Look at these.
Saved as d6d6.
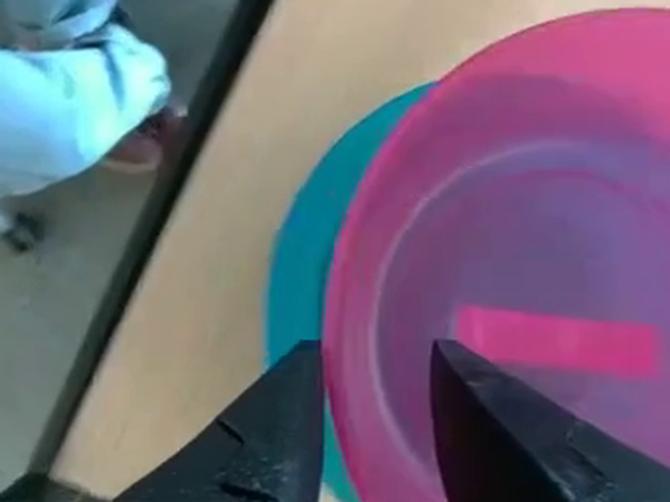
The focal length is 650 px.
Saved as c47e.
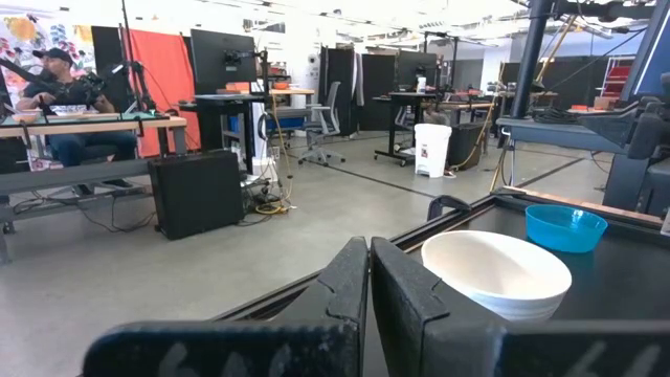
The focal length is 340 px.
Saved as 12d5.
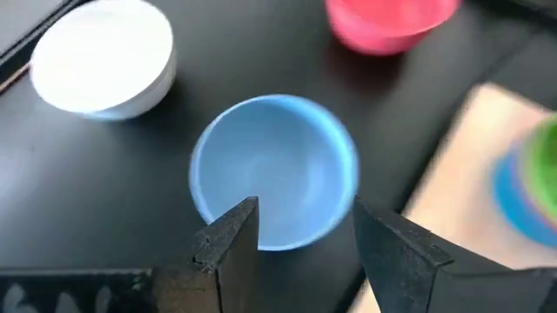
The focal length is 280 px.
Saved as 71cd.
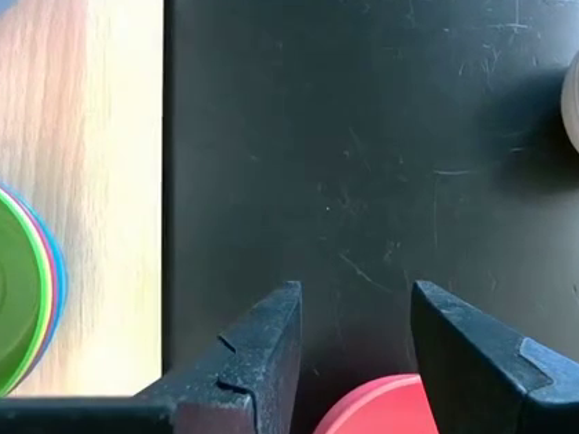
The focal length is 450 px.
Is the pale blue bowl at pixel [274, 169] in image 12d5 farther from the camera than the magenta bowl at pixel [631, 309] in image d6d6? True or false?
true
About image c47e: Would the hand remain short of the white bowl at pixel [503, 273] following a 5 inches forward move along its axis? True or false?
true
